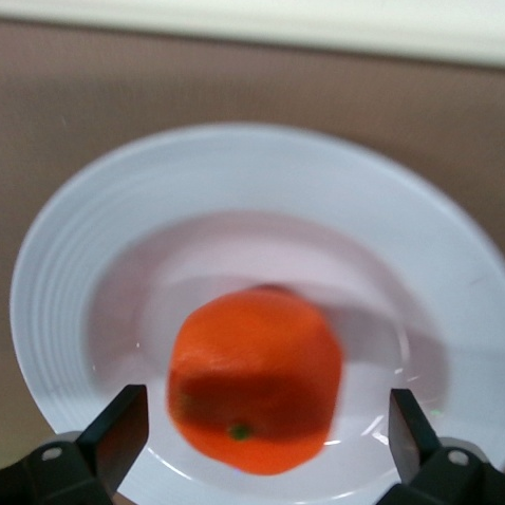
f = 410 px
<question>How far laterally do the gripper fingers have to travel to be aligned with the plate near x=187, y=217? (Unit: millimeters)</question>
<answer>left 29 mm</answer>
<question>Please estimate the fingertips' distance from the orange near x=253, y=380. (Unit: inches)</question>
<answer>1.3 in</answer>
